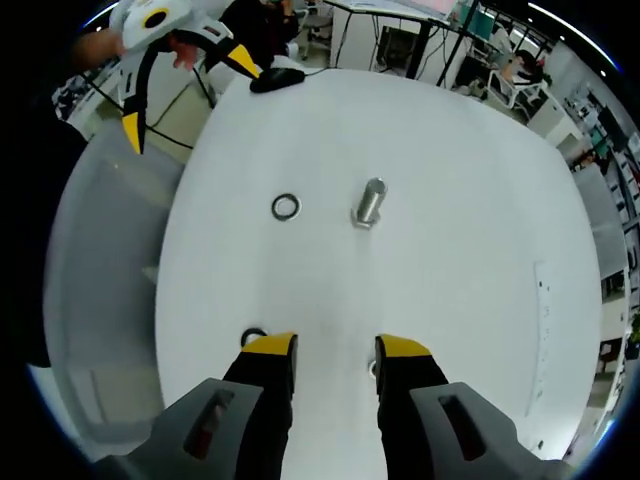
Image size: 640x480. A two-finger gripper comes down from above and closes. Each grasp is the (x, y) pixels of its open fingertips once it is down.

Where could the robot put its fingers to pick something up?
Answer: [[347, 217], [393, 193]]

